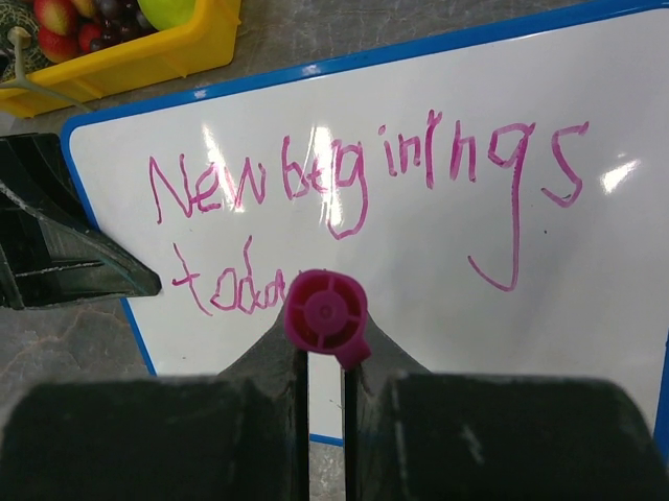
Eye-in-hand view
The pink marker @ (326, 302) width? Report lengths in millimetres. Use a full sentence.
The span of the pink marker @ (326, 302) from edge to edge is 16 mm.
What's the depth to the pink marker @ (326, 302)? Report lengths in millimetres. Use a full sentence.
The picture puts the pink marker @ (326, 302) at a depth of 79 mm.
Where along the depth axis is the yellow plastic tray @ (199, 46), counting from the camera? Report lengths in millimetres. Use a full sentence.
From the viewpoint of this photo, the yellow plastic tray @ (199, 46) is 363 mm away.
